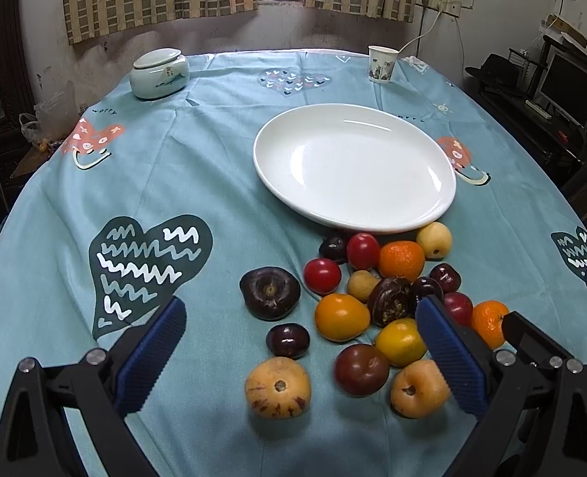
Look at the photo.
Query: What depth does the camera see pixel x=508, y=41 at?
Result: 35.6 inches
Query: What's nearer the camera in this picture, pixel x=157, y=281 or pixel x=192, y=221?
Result: Pixel x=157, y=281
Query: Please tell me the depth of pixel x=472, y=5 as seen from the camera.
Result: 32.6 inches
Query: Is pixel x=122, y=112 more than 30 inches from where the picture was taken?
Result: No
Query: Estimate depth: pixel x=98, y=312.
Result: 8.5 inches
Query: If I drew a straight line from pixel x=472, y=5 to pixel x=98, y=312, how long would it be?
Result: 67.7 inches
